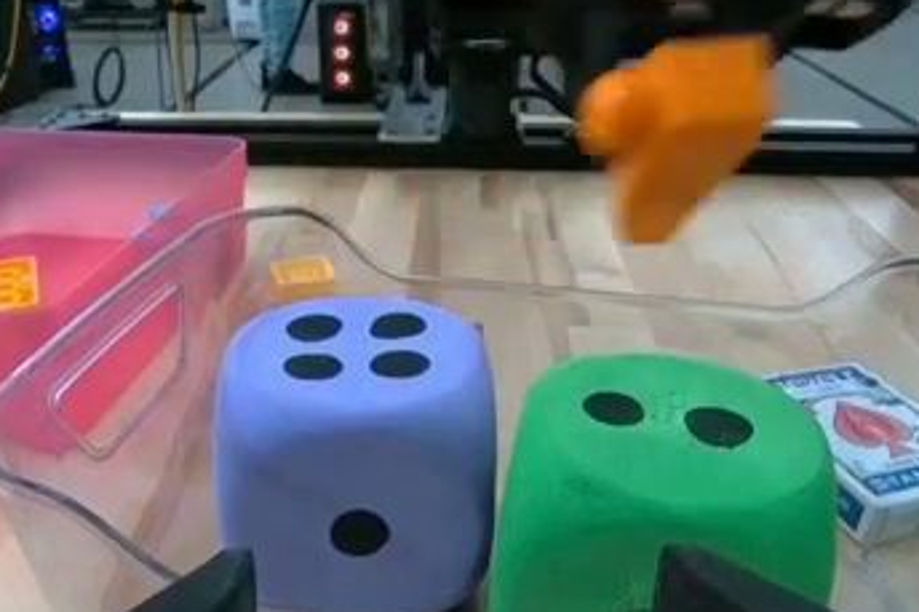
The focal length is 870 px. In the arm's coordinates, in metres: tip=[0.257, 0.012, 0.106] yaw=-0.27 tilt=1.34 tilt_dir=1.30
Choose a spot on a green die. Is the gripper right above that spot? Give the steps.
Green die: at (671, 452)
Spot straight below the gripper: below the picture
Error right in the picture: about 0.060 m
Error up in the picture: about 0.093 m
Picture right, in the arm's axes = (cos(yaw), sin(yaw)) = (cos(-0.27), sin(-0.27)) = (0.964, -0.267)
Picture up, in the arm's axes = (-sin(yaw), cos(yaw)) = (0.267, 0.964)
Move = error right * picture right + error up * picture up = 0.060 * (0.964, -0.267) + 0.093 * (0.267, 0.964) = (0.083, 0.074) m
New position = tip + move = (0.257, 0.012) + (0.083, 0.074) = (0.340, 0.086) m
Length of the move = sqrt(0.083^2 + 0.074^2) = 0.111 m
Lined up (within 0.02 m)? 0.111 >= 0.02, so no
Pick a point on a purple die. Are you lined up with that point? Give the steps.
Purple die: at (356, 391)
Spot straight below the gripper: below the picture
Error right in the picture: about -0.018 m
Error up in the picture: about 0.124 m
Picture right, in the arm's axes = (cos(yaw), sin(yaw)) = (cos(-0.27), sin(-0.27)) = (0.964, -0.267)
Picture up, in the arm's axes = (-sin(yaw), cos(yaw)) = (0.267, 0.964)
Move = error right * picture right + error up * picture up = -0.018 * (0.964, -0.267) + 0.124 * (0.267, 0.964) = (0.016, 0.124) m
New position = tip + move = (0.257, 0.012) + (0.016, 0.124) = (0.273, 0.136) m
Length of the move = sqrt(0.016^2 + 0.124^2) = 0.125 m
Lined up (within 0.02 m)? 0.125 >= 0.02, so no
